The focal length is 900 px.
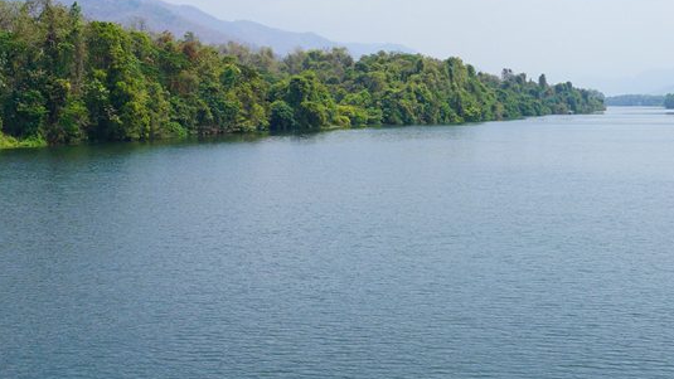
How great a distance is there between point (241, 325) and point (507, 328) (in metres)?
6.70

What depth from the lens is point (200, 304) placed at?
2634 centimetres

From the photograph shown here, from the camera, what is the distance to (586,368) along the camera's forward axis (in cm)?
1930

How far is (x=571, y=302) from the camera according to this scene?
24664 mm

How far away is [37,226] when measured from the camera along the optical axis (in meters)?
40.6

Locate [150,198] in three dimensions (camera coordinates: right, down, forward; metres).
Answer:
(-9.47, 0.30, 50.33)

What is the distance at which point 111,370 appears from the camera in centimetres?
2094

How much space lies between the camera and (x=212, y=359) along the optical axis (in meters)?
21.3

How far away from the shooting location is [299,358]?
21082 mm

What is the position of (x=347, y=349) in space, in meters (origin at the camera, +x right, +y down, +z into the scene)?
(0.34, 3.64, 21.57)

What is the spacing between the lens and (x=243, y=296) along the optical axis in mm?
27104

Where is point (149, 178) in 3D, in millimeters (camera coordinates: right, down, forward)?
(-11676, -919, 61415)

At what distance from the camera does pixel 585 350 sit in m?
20.5
